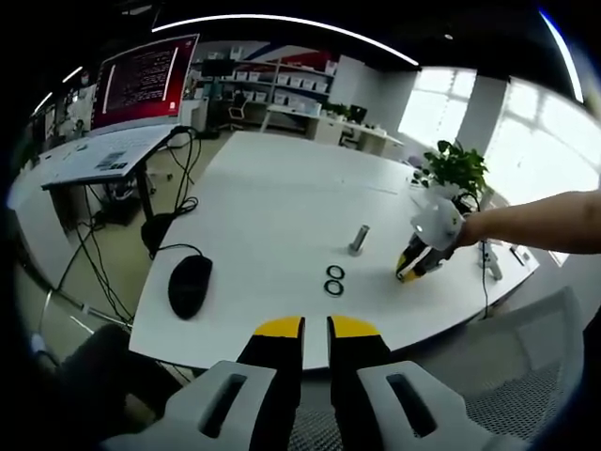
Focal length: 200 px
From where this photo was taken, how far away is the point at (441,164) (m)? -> 0.88
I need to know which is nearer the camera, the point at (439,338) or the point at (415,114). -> point at (439,338)
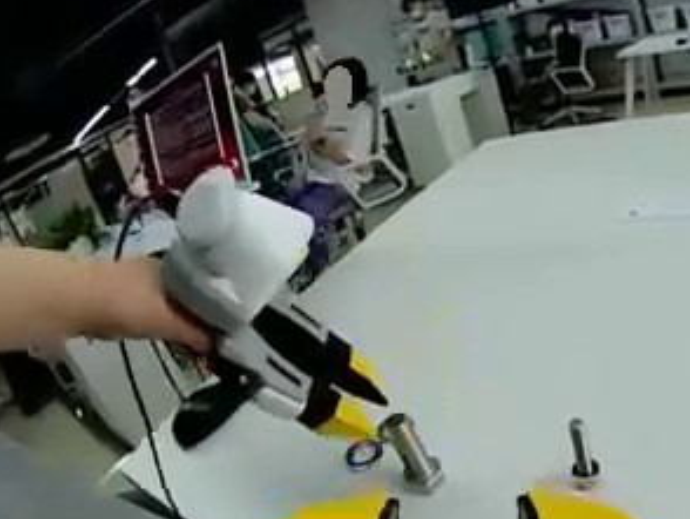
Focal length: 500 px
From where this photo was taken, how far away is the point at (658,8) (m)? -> 3.74
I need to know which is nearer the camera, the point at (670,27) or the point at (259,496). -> point at (259,496)
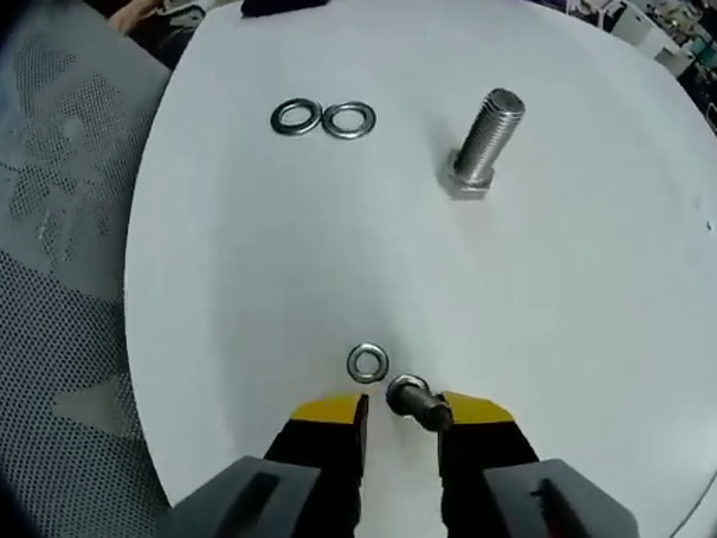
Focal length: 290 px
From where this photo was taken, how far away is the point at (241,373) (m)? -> 0.13
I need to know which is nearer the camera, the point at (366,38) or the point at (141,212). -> point at (141,212)
